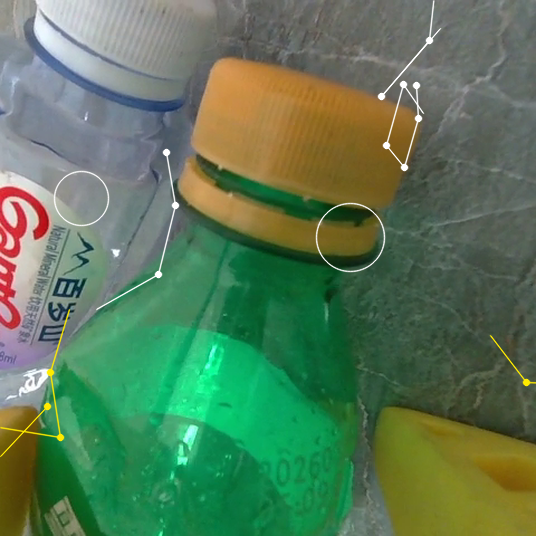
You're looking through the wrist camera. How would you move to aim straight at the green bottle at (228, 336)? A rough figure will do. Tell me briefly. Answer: That's 0.00 m to the right and 0.03 m up.
